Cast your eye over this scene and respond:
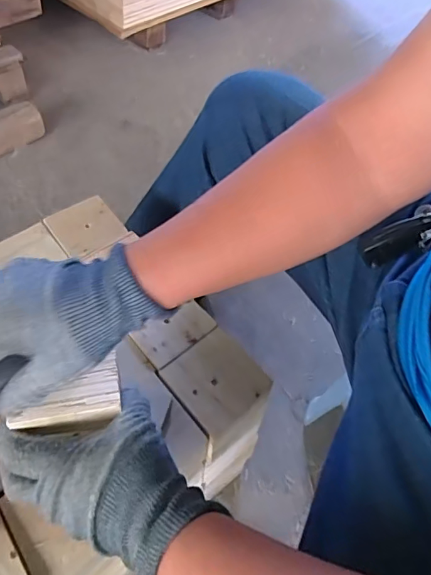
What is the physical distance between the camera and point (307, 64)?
157.0 centimetres

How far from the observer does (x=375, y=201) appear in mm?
339

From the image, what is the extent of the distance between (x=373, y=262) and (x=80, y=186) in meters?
0.88

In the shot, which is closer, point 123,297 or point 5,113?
point 123,297

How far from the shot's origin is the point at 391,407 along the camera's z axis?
378mm

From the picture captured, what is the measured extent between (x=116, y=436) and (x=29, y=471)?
69 millimetres

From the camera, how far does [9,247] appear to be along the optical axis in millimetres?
605

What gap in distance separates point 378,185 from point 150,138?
40.73 inches

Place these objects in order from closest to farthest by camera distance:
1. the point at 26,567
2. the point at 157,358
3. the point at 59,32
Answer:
the point at 26,567 → the point at 157,358 → the point at 59,32

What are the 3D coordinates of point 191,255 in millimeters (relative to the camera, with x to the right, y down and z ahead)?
(-19, -28, 345)

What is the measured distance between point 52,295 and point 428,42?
1.006ft

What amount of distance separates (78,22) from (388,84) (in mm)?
1363

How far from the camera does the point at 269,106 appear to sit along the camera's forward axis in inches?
20.52

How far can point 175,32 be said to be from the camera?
146.1 centimetres

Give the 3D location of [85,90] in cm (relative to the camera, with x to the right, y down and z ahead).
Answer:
(-37.7, -57.1, 120.4)

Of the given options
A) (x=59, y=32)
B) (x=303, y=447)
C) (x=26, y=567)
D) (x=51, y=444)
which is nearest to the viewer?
(x=51, y=444)

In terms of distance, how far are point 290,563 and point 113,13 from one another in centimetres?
135.8

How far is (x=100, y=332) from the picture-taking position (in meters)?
0.34

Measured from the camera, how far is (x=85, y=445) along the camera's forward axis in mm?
381

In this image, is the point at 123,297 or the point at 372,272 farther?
the point at 372,272

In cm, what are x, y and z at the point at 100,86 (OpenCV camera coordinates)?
(-34.2, -60.3, 124.3)

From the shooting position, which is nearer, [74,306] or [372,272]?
[74,306]

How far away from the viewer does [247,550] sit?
31.8cm
